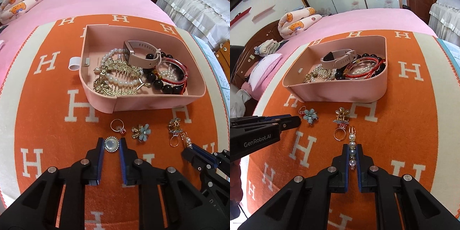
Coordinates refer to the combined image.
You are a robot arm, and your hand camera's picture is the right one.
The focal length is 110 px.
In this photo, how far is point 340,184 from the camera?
60 millimetres

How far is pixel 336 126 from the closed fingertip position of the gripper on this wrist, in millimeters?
41

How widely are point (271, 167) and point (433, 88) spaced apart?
1.029ft

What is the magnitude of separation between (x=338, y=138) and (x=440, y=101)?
0.530ft

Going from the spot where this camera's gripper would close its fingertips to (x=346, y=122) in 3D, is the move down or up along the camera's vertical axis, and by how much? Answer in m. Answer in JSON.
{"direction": "up", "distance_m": 0.035}

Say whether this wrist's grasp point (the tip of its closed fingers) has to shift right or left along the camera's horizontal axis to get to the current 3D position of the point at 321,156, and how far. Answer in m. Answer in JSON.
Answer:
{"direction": "left", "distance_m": 0.041}

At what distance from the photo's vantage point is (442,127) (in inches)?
3.91

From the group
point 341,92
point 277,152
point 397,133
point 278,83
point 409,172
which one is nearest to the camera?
point 409,172

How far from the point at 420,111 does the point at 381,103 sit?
0.184 ft

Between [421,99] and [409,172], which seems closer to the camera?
[409,172]

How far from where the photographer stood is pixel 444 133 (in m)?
0.095

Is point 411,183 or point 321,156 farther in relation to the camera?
point 321,156

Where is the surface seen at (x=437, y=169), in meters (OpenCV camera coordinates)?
(0.110, 0.063, 0.080)

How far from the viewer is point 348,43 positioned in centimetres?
18.4

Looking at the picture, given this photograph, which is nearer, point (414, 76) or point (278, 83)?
point (414, 76)

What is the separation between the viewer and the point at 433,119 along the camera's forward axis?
0.109m

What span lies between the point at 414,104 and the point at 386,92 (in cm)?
4.5

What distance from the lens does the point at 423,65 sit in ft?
0.495

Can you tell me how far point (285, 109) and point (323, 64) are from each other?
12.0 centimetres

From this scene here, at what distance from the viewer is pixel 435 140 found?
97 millimetres

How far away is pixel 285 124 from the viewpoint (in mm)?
140

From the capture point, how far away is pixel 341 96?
14.9cm

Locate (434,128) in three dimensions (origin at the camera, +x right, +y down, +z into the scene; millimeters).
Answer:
(113, 16, 104)

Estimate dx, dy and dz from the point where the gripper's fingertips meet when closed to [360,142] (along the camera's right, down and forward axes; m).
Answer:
(0.011, -0.011, 0.001)

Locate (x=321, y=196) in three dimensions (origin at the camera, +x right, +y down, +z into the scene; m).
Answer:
(-0.014, 0.044, 0.046)

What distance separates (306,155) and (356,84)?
0.118 meters

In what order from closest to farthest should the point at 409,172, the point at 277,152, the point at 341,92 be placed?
1. the point at 409,172
2. the point at 341,92
3. the point at 277,152
